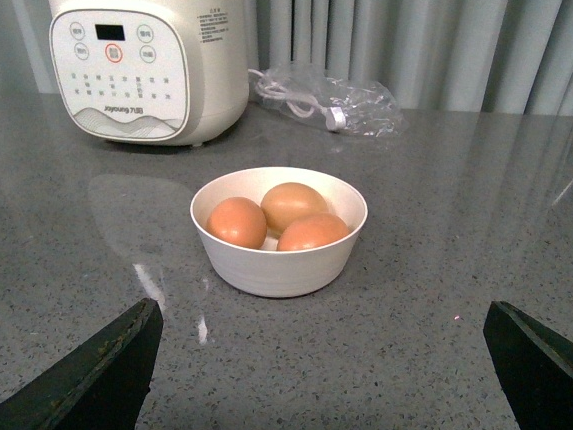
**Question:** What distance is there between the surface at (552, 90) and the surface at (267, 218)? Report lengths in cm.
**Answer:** approx 60.8cm

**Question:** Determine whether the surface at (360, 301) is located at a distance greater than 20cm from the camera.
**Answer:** Yep

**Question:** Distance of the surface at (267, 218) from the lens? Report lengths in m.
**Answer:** The surface at (267, 218) sits about 0.296m away.

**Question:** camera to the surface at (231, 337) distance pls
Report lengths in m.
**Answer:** 0.228m.

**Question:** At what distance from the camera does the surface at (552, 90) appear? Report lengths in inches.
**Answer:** Its depth is about 25.6in.

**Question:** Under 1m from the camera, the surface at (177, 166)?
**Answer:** Yep

